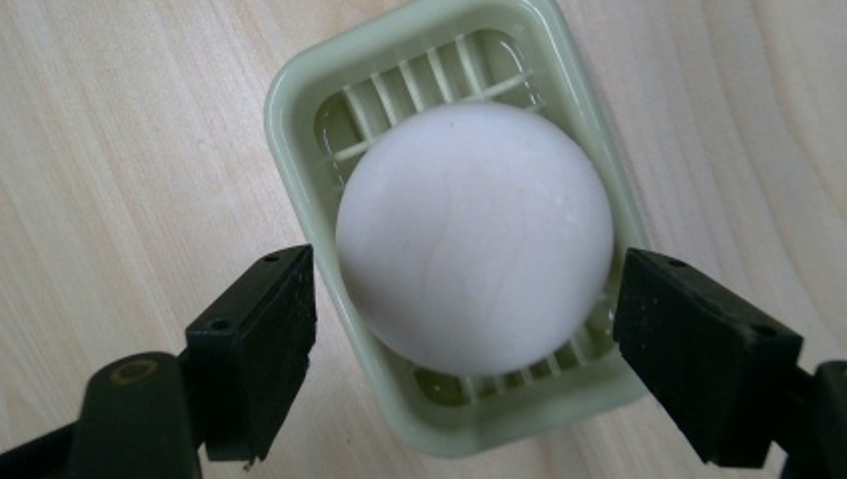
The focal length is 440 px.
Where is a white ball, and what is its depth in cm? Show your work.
Position in the image: (474, 232)
Edge pixels: (336, 239), (612, 239)
Span in pixels = 612 - 336 = 276 px
Actual span ≈ 6.4 cm
Depth = focal length · actual span / span in pixels = 440 · 6.4 / 276 = 10.2 cm
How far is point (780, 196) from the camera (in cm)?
14.0
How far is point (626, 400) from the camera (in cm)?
11.8
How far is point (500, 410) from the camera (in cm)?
12.6
